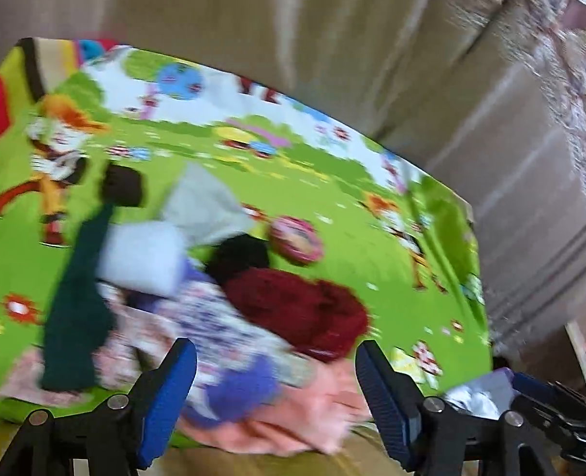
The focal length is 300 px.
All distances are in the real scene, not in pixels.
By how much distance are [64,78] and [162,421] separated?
48.3 cm

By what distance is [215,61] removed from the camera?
520 millimetres

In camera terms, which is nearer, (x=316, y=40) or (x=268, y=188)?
(x=268, y=188)

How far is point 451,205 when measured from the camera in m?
0.612

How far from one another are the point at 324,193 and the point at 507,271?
1.022 metres

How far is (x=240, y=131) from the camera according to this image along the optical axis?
0.535 m

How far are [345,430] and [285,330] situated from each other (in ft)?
0.292

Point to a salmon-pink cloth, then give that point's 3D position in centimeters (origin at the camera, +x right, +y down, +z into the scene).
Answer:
[294, 419], at (0.2, 12.0, 17.2)

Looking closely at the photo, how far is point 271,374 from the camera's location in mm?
177

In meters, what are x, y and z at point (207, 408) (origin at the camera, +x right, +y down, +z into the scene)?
(-0.053, 0.107, 0.160)

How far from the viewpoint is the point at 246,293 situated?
0.684 feet

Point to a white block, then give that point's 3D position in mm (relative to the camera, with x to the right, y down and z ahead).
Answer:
[139, 259], at (-103, 13, 183)

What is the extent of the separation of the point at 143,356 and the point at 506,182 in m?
0.976

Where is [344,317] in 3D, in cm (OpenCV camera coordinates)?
(4.3, 6.6, 23.9)

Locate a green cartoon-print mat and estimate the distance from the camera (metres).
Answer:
[328,230], 0.438 metres

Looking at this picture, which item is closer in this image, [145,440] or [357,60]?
[145,440]

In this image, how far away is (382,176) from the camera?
2.348ft

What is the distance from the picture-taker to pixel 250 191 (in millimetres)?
410

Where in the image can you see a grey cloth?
(202, 206)

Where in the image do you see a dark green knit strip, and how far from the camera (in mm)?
(79, 297), 172 mm

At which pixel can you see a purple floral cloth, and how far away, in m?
(222, 341), 0.177 m

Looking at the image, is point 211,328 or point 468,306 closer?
point 211,328

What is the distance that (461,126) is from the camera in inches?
25.82
